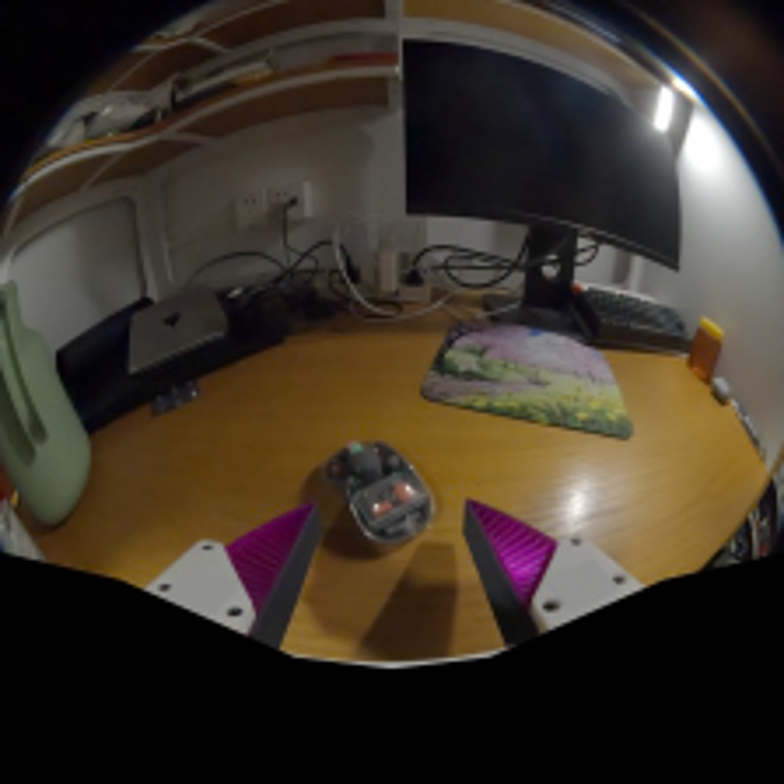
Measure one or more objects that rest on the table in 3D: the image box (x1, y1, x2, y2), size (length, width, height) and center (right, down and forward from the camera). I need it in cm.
1. clear plastic container: [322, 441, 434, 546], [8.4, 5.4, 3.2], [-0.9, 7.4, 21.8] cm

